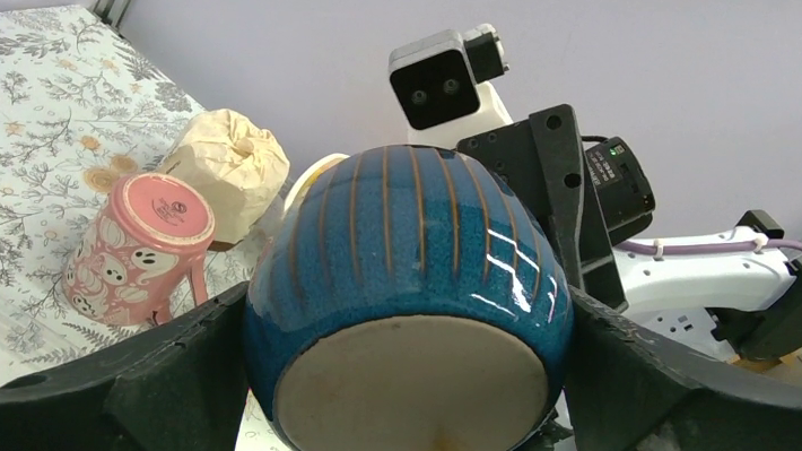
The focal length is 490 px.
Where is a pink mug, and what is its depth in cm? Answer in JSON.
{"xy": [148, 236], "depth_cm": 36.7}
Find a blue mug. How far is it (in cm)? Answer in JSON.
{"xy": [408, 321], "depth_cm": 9.7}
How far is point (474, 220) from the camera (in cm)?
11.0
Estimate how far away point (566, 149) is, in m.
0.22
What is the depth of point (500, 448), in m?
0.12
